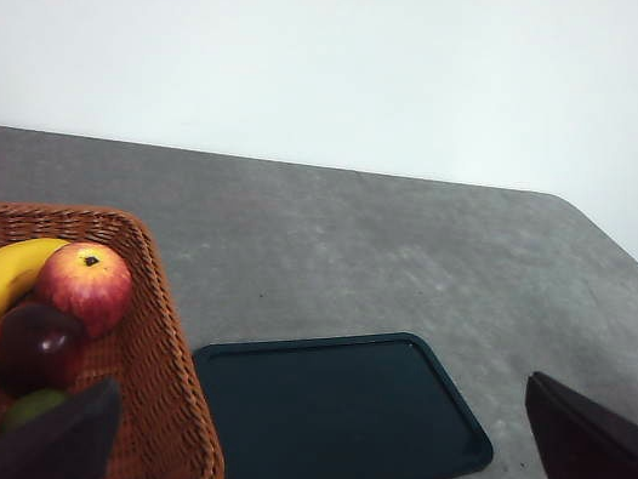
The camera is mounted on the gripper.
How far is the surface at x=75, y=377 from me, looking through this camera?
Roughly 39.4 centimeters
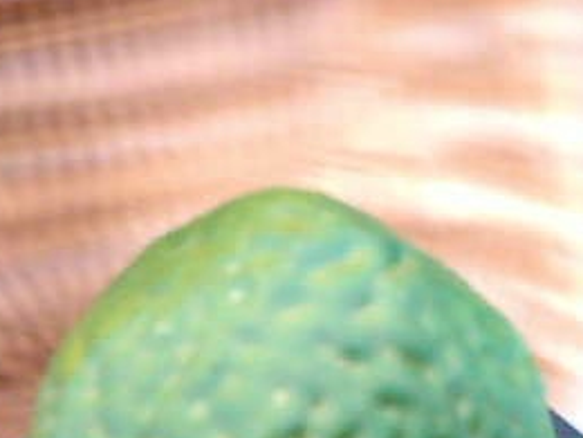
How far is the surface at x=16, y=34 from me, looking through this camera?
Roughly 21.7 centimeters
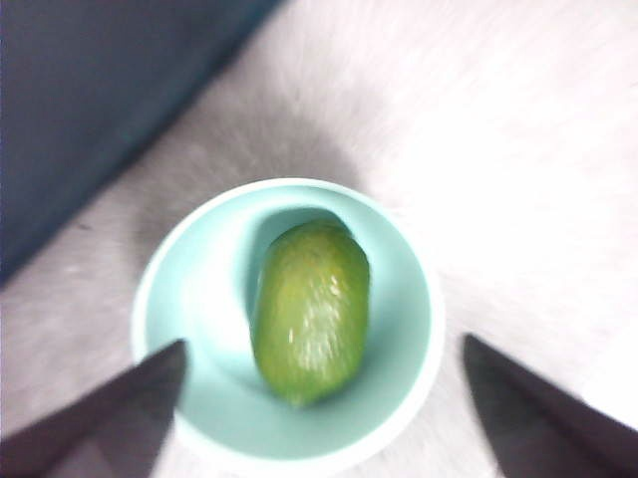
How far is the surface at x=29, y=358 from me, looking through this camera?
Roughly 22.9 centimeters
